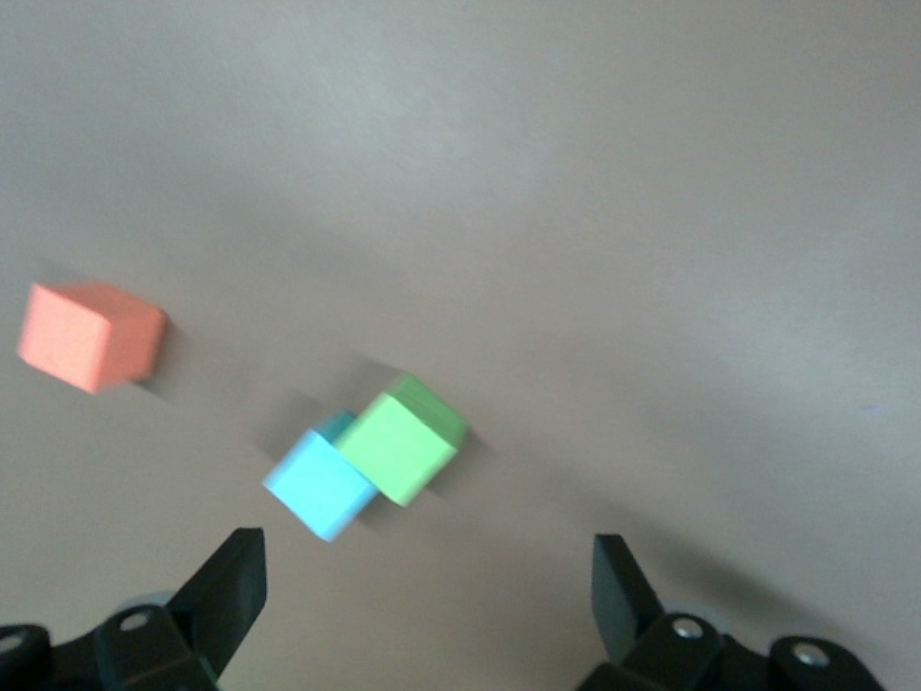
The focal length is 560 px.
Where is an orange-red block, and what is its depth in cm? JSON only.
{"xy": [91, 334], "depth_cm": 40.1}
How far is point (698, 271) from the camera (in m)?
0.393
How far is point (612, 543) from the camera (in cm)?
14.1
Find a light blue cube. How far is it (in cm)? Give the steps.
Location: (314, 481)
Opposite edges: (299, 442), (366, 504)
Size in pixels = sqrt((366 - 299)^2 + (504 - 442)^2) = 91 px
Physical size: about 6.5 cm
Depth = focal length * physical size / size in pixels = 560 * 6.5 / 91 = 40.0 cm
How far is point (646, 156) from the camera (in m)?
0.384
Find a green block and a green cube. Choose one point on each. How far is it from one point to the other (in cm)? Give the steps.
Green block: pixel (410, 392), depth: about 40.6 cm
Green cube: pixel (407, 435), depth: about 38.3 cm
Offset across the image: about 2.8 cm
Depth offset = 40.6 - 38.3 = 2.3 cm
Distance = sqrt(offset across the image^2 + depth offset^2) = sqrt(2.8^2 + 2.3^2) = 3.6 cm
